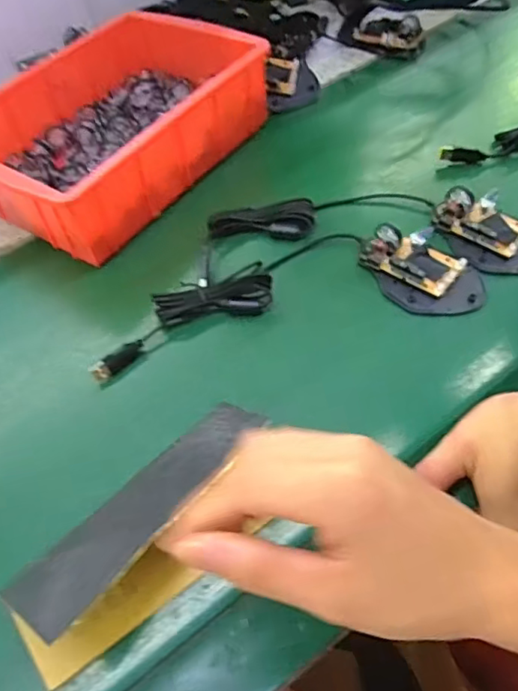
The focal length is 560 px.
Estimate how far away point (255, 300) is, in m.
0.454
